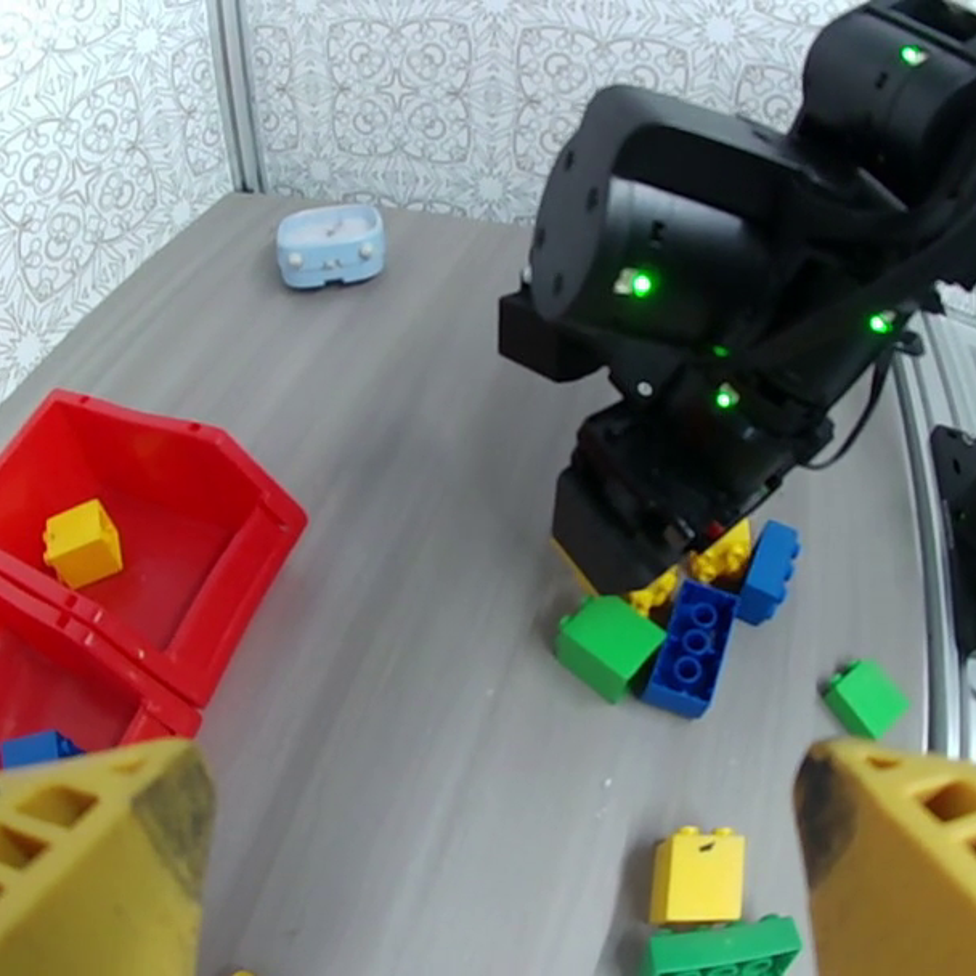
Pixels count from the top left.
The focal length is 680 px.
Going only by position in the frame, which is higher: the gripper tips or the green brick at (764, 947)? In the frame, the gripper tips appear higher than the green brick at (764, 947).
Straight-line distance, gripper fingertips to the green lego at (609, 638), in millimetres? Measured from the fingertips, the green lego at (609, 638) is 219 mm away.
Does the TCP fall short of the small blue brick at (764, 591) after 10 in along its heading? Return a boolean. false
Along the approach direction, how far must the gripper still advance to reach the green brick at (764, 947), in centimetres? Along the gripper's pointing direction, the green brick at (764, 947) lies ahead of the fingertips by 3 cm.
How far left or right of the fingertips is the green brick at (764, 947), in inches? To line the gripper up with the green brick at (764, 947), it needs to move 4 in right.
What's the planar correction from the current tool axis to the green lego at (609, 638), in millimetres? In the gripper frame, pointing the fingers straight at the green lego at (609, 638) calls for a shift of 54 mm right and 123 mm down.
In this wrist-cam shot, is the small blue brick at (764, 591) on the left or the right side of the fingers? To line up with the small blue brick at (764, 591), the gripper must shift right.
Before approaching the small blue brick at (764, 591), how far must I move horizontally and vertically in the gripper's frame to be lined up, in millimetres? To line the gripper up with the small blue brick at (764, 591) in its own frame, it should move 138 mm right and 114 mm down.
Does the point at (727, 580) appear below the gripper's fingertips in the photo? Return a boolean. False.
